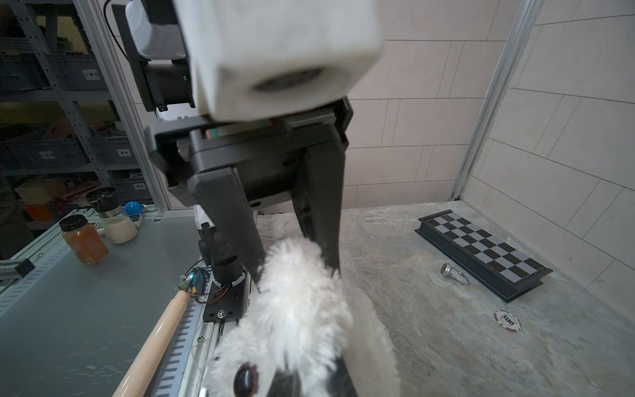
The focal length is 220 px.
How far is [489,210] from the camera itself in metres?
0.714

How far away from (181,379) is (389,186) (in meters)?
0.743

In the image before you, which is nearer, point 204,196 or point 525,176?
point 204,196

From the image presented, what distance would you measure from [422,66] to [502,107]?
271mm

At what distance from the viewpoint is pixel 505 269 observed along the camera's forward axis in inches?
18.73

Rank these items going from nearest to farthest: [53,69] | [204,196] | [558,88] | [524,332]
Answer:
[204,196] < [524,332] < [558,88] < [53,69]

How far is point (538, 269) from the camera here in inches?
18.74

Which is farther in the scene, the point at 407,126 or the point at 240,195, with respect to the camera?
the point at 407,126

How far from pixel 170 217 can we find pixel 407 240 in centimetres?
70.4

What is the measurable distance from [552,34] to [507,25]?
100 mm

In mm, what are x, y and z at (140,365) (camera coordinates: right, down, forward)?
(-243, 206, 324)

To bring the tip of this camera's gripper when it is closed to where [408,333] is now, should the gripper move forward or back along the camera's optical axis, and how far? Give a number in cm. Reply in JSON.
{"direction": "forward", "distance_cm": 30.8}

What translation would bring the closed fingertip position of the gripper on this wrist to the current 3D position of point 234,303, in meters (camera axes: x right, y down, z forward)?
(-0.138, 0.113, 0.343)

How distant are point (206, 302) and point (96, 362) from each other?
0.580 feet

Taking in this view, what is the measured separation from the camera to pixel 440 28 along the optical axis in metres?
0.582

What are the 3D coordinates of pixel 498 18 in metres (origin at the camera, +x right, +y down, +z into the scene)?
(0.500, -0.476, 0.579)

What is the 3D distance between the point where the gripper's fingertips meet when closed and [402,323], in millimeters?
399

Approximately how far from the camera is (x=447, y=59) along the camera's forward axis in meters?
0.618

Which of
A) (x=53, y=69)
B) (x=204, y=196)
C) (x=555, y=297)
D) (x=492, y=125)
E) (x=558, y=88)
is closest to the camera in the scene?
(x=204, y=196)

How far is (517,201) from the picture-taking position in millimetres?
632

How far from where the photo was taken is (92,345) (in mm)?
382

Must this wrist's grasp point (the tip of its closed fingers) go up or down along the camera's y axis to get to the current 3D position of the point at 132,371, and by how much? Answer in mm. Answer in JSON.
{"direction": "down", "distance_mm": 160}

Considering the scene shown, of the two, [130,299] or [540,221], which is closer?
[130,299]

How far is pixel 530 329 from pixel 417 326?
211 mm

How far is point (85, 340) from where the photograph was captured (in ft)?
1.270

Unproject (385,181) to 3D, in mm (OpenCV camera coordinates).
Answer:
(280, -105, 785)

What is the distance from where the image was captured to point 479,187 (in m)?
0.744
